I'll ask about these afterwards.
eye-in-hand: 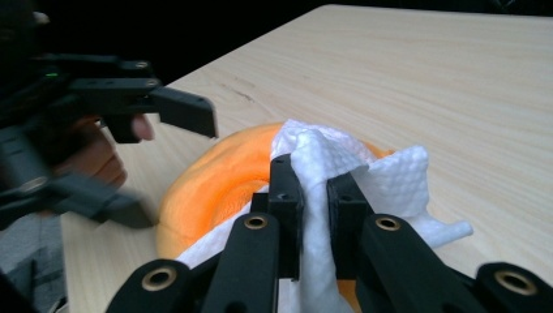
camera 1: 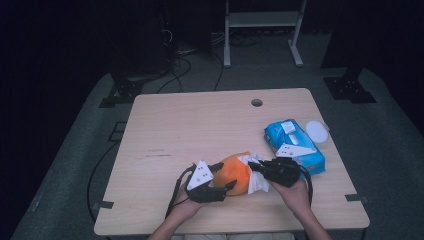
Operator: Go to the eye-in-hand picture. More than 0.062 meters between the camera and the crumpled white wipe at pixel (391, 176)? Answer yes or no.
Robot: Yes
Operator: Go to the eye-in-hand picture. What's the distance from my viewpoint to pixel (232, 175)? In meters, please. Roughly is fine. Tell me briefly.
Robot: Along the camera's viewing axis, pixel (232, 175) is 0.14 meters out.
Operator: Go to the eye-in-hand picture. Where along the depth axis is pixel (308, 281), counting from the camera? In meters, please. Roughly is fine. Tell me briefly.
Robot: Measured from the camera, pixel (308, 281) is 0.08 meters away.
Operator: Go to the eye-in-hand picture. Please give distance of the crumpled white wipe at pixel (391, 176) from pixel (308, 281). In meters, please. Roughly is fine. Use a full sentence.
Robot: From the crumpled white wipe at pixel (391, 176) to pixel (308, 281) it is 0.06 meters.
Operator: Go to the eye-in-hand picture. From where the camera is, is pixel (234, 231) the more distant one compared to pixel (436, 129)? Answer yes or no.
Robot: No
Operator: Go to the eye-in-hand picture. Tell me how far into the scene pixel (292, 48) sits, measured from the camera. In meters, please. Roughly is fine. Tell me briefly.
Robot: Pixel (292, 48) sits 0.49 meters from the camera.
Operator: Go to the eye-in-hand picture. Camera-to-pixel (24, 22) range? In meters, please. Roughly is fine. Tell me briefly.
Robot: The camera's distance to pixel (24, 22) comes out to 0.15 meters.
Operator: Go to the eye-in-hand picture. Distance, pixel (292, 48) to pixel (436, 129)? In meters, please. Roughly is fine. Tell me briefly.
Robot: From pixel (292, 48) to pixel (436, 129) it is 0.31 meters.
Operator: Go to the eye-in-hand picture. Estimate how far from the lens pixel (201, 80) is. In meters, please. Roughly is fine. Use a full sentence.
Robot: The estimated depth of pixel (201, 80) from the camera is 0.49 meters.
